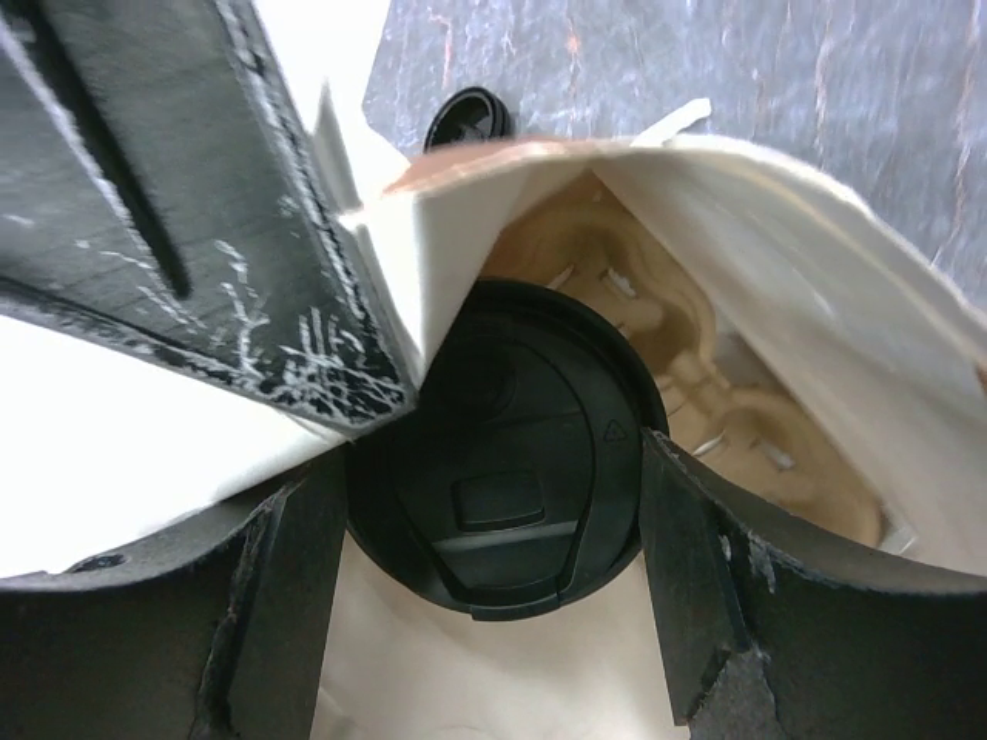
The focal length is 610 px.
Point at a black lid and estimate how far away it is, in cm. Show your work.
Pixel: (495, 497)
Opposite edges: (421, 596), (620, 335)
Size in pixels = √((620 − 421)² + (596 − 335)²) = 328 px
True size ≈ 7.9 cm
Distance = focal length × true size / size in pixels = 610 × 7.9 / 328 = 14.7 cm
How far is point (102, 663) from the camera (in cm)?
5.7
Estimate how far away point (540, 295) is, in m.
0.149
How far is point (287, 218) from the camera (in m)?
0.080
